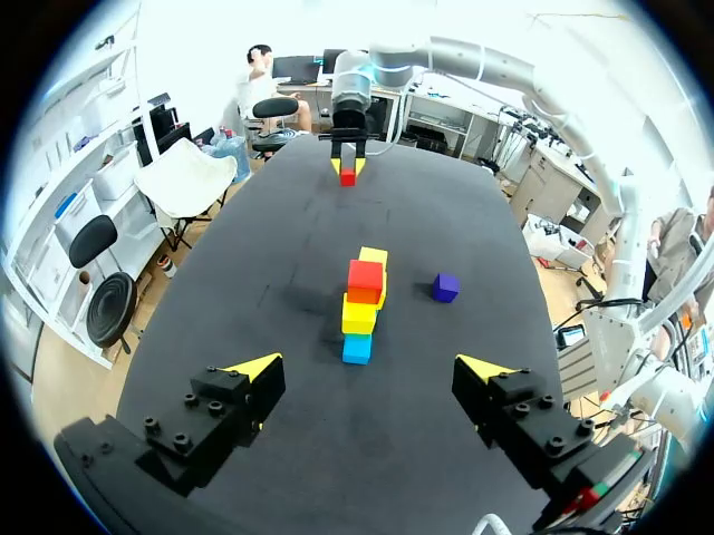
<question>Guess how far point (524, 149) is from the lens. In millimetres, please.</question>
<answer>1738 millimetres</answer>
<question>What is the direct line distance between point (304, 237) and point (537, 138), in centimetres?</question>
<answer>224.8 centimetres</answer>
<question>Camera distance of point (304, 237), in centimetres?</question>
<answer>39.1 centimetres</answer>
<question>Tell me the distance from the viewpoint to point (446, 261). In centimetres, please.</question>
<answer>39.7 centimetres</answer>
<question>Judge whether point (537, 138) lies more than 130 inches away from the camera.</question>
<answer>nope</answer>
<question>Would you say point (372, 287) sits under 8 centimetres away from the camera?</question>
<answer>nope</answer>
